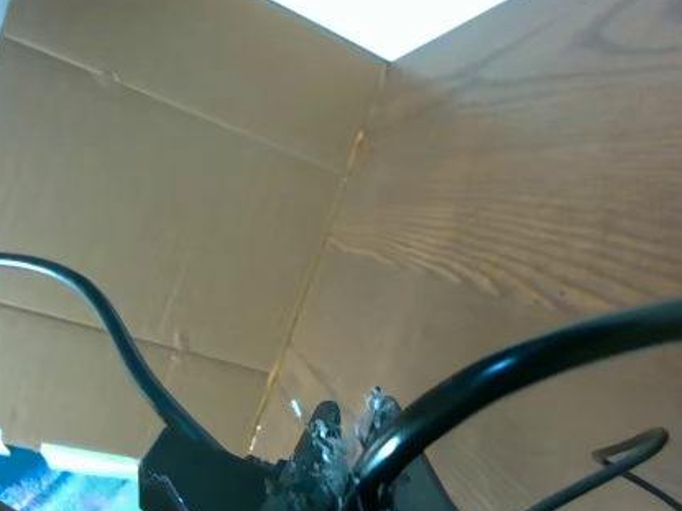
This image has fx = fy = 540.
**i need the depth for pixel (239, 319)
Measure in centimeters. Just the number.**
91.2

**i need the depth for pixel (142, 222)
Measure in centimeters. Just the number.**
84.8

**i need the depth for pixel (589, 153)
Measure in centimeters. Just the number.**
43.3

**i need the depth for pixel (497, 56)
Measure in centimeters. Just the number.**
61.9

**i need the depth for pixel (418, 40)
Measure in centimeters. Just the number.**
83.1

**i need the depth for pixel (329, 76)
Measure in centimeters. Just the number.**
92.7

